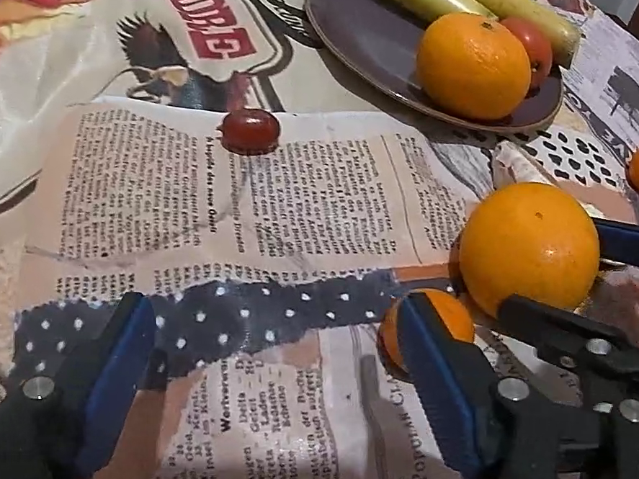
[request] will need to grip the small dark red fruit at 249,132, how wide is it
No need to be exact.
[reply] 3 centimeters
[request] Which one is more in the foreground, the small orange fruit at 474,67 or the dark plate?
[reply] the small orange fruit
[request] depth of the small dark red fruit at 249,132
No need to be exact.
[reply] 21 centimeters
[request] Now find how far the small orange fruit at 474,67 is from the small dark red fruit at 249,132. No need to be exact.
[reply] 12 centimeters
